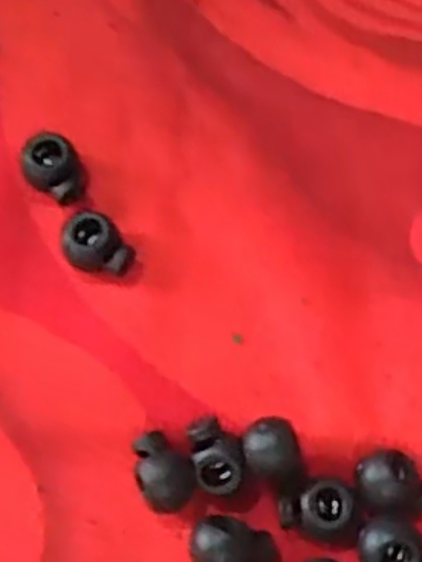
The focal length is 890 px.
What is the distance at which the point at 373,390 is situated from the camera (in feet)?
0.74

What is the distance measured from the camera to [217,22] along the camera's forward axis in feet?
0.90

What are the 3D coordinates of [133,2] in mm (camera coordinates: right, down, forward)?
(-23, -81, 272)

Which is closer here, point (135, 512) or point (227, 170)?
point (135, 512)

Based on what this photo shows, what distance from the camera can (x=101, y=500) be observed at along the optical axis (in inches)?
8.51

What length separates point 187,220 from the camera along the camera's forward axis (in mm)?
246

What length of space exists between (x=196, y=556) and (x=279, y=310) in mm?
68

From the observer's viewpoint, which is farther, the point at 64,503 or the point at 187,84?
the point at 187,84

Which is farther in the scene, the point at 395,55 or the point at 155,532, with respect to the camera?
the point at 395,55

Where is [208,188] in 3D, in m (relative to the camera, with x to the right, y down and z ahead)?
(-0.001, -0.025, 0.249)

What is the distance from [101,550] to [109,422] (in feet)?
0.10

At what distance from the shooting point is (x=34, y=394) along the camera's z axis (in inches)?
8.74

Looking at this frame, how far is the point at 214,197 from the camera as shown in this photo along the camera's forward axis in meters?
0.25

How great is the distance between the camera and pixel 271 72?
266 mm

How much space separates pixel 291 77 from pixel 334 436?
0.11 m

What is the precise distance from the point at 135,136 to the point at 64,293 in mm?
51

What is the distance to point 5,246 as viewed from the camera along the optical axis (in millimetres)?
240

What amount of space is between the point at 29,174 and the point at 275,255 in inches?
2.73

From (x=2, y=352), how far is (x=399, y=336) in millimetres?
103

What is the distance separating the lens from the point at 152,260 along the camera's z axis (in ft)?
0.78

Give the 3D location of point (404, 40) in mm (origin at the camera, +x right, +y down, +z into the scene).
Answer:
(57, -70, 272)
